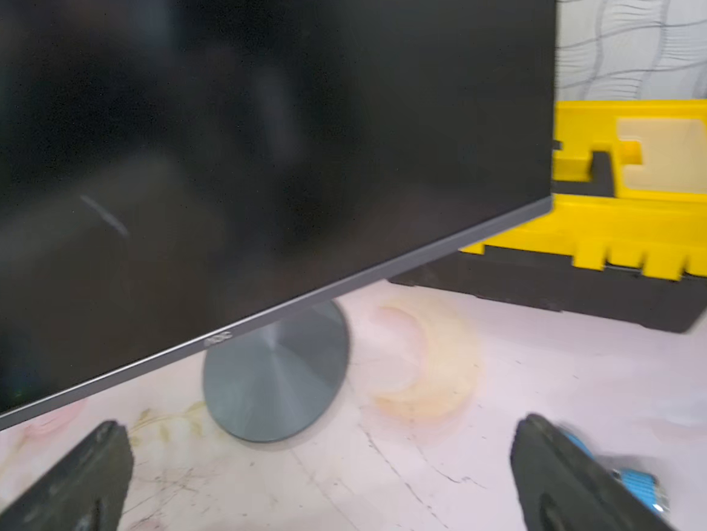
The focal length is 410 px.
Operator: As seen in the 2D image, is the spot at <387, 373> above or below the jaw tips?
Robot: above
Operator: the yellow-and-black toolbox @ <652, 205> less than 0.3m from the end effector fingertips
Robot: no
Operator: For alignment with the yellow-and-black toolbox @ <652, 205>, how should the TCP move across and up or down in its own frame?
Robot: right by 0.278m, down by 0.060m
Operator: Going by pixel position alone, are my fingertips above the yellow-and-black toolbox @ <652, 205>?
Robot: no
